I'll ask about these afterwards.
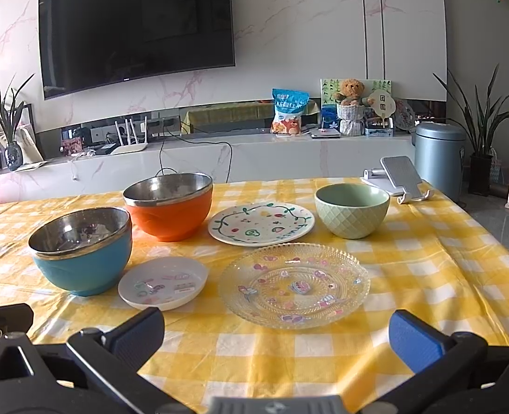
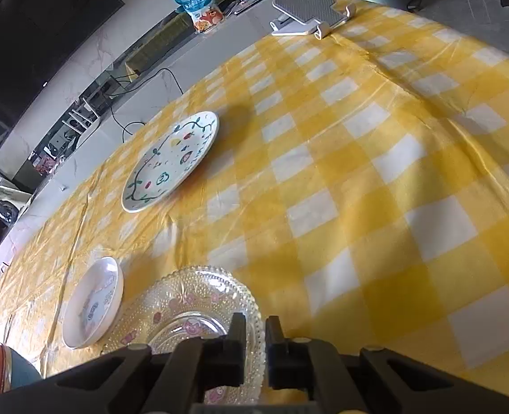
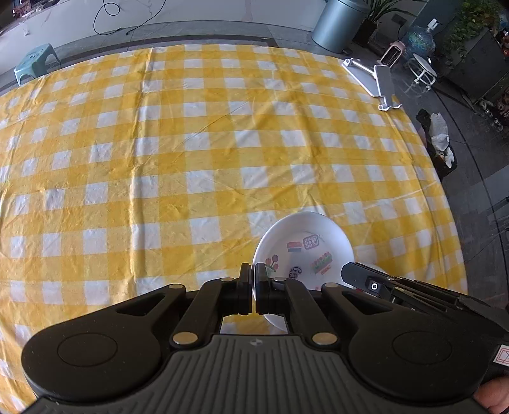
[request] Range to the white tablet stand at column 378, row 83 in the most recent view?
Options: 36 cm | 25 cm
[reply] 36 cm
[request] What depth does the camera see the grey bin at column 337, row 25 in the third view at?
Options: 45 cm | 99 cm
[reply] 99 cm
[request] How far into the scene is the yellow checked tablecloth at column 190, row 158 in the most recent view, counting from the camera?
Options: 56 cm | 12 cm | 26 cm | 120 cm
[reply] 26 cm
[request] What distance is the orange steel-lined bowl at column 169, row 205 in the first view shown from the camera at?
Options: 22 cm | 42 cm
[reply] 42 cm
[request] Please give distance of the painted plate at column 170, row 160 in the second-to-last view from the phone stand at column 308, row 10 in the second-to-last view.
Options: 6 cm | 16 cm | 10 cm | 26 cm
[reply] 26 cm
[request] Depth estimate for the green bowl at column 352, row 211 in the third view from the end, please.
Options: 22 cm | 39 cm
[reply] 39 cm
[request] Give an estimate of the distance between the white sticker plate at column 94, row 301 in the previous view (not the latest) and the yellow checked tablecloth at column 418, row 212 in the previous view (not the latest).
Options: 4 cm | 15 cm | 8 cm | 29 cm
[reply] 29 cm
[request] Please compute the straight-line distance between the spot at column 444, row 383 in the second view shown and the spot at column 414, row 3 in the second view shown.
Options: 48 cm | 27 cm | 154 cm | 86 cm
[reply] 154 cm
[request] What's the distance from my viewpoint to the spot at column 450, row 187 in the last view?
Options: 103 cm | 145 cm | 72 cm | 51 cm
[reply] 103 cm
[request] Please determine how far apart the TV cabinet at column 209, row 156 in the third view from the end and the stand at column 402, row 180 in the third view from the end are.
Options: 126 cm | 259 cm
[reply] 126 cm
